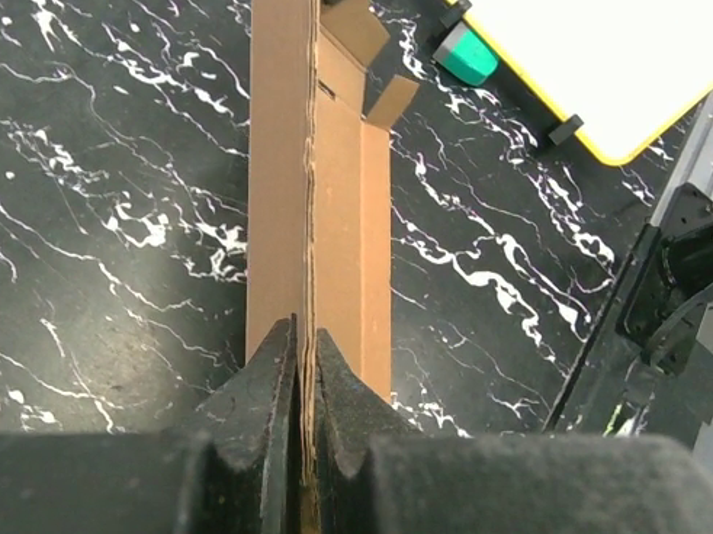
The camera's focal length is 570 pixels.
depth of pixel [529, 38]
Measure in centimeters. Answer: 52.5
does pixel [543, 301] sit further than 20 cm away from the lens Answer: yes
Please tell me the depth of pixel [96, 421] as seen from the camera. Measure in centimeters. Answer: 33.4
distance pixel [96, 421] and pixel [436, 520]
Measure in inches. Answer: 13.9
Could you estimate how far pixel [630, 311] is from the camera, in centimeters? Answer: 51.4
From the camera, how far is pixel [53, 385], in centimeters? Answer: 33.1
